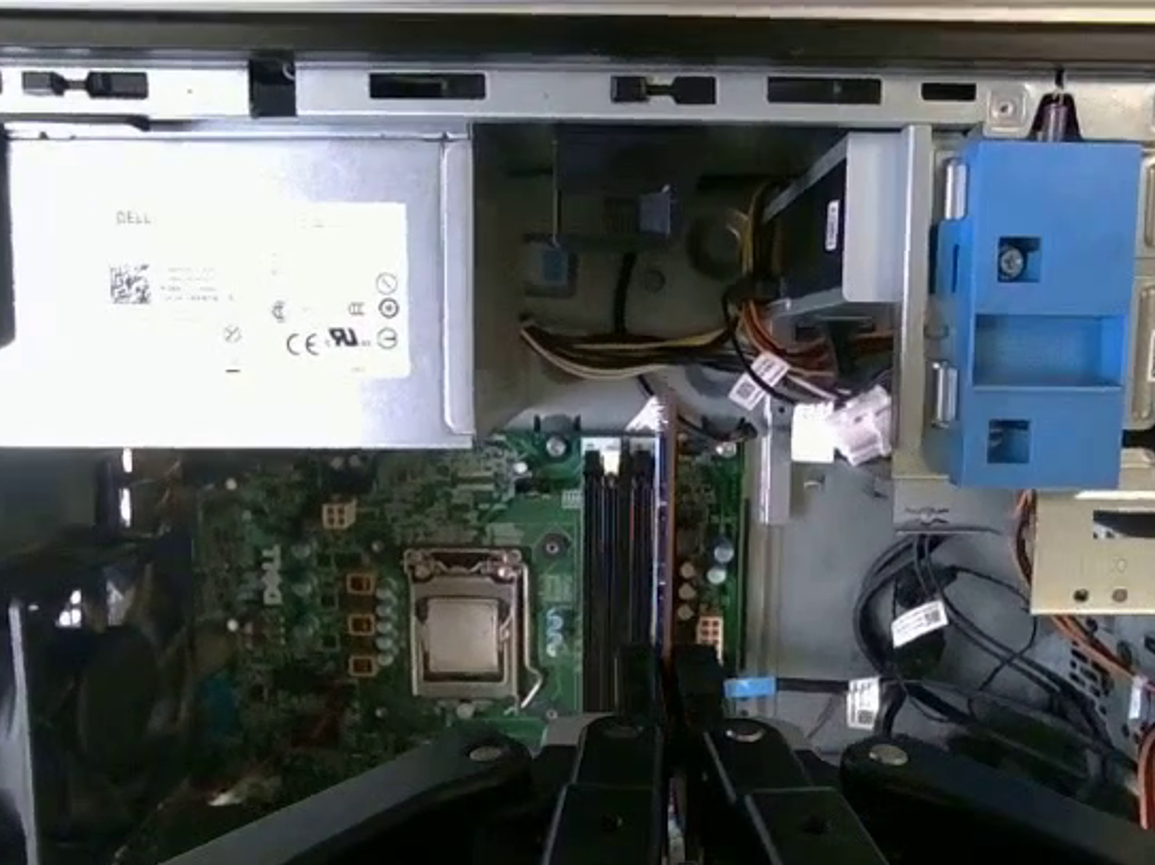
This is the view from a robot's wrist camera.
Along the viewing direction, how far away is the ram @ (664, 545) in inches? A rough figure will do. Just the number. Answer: 13
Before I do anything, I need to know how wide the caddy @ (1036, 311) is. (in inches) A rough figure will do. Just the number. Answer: 2
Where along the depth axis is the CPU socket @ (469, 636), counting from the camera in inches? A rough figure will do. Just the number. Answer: 14
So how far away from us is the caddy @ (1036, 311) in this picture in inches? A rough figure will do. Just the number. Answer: 8
